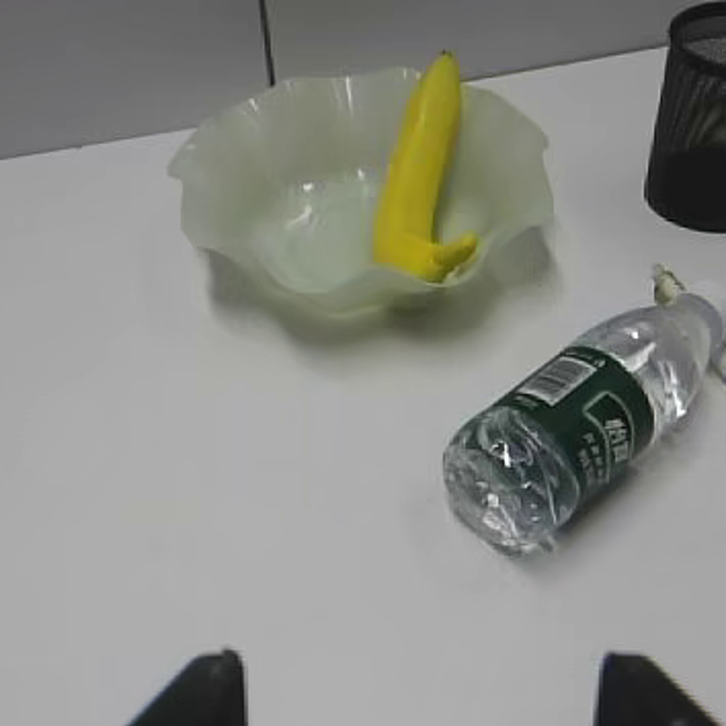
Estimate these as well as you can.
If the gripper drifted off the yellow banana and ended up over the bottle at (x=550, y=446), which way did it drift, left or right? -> Right.
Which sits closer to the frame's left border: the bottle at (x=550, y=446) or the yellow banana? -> The yellow banana.
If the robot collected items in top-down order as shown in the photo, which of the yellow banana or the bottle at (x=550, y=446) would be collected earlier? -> The yellow banana.
